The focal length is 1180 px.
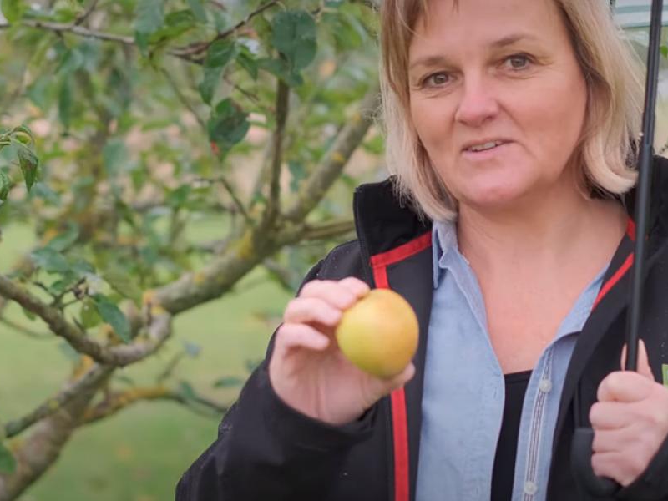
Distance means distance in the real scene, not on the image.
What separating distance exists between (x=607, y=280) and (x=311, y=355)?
15.5 inches

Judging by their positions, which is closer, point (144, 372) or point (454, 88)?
point (454, 88)

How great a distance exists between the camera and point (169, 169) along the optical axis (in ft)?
14.1

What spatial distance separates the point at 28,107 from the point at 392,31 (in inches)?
87.5

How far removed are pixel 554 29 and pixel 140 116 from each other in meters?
2.06

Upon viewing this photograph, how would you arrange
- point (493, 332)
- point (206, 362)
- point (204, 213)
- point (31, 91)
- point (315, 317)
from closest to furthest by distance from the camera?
point (315, 317) → point (493, 332) → point (31, 91) → point (204, 213) → point (206, 362)

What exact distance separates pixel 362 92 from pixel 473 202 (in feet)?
5.49

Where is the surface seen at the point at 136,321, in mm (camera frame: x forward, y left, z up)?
(2664, 445, -159)

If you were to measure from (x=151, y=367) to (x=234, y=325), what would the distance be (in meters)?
1.50

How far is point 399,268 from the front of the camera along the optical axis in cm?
155

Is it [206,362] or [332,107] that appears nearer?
[332,107]

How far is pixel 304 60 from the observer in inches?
80.1

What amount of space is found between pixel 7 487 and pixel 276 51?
132 cm

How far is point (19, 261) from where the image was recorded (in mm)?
2913

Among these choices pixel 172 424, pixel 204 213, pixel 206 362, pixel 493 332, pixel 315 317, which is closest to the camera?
pixel 315 317

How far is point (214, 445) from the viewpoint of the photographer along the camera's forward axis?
1.47 metres

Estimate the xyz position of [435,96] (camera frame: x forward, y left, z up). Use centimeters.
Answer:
(147, -13, 19)

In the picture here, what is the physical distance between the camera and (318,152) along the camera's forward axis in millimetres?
2984

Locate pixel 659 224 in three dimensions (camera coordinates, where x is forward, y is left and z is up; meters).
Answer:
(1.46, -0.41, 0.03)

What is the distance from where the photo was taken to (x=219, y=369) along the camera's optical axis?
6536 mm

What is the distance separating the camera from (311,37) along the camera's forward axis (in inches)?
79.5

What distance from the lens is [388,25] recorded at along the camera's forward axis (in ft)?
5.07
